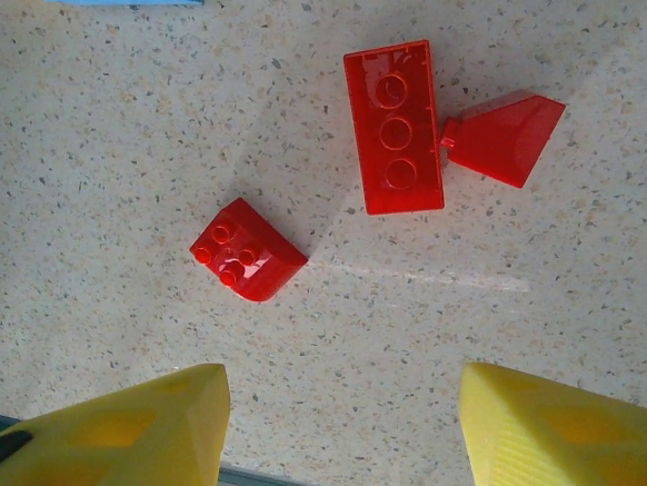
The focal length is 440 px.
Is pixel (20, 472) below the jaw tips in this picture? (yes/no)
Yes.

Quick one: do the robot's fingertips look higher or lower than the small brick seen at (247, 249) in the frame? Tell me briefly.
The robot's fingertips are lower in the frame.

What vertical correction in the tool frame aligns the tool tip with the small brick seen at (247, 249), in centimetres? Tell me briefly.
The gripper should go 2.8 cm down.

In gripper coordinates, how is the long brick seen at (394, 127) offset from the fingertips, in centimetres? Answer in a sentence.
The gripper should go 2.0 cm right, 3.1 cm up and 9.9 cm forward.

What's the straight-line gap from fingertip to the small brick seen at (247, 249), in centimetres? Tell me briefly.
Distance is 11.9 cm.

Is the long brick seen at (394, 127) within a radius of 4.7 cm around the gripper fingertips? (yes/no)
no

